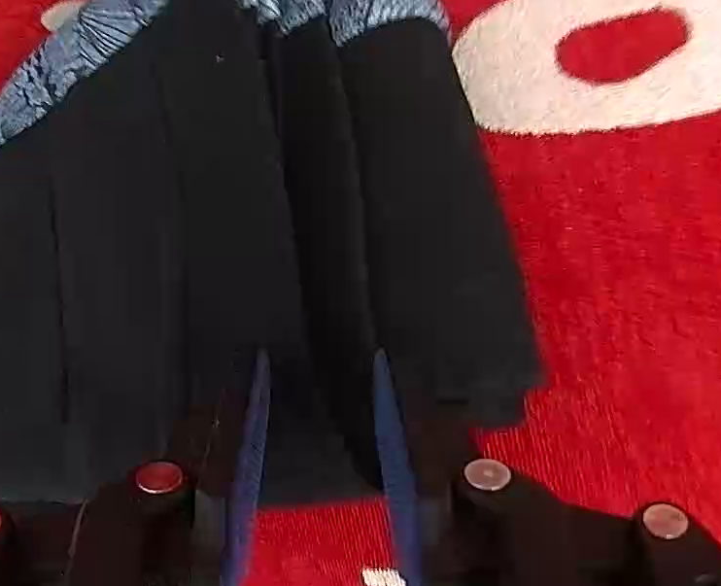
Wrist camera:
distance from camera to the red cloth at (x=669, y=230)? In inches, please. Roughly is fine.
~6 in
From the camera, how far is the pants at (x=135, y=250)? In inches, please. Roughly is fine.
~7 in
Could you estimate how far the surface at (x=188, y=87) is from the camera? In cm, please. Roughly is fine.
~17 cm
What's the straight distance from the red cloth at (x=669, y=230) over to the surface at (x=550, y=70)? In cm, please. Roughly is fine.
~6 cm
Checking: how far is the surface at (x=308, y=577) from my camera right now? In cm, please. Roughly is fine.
~22 cm
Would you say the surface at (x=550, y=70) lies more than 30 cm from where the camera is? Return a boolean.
false
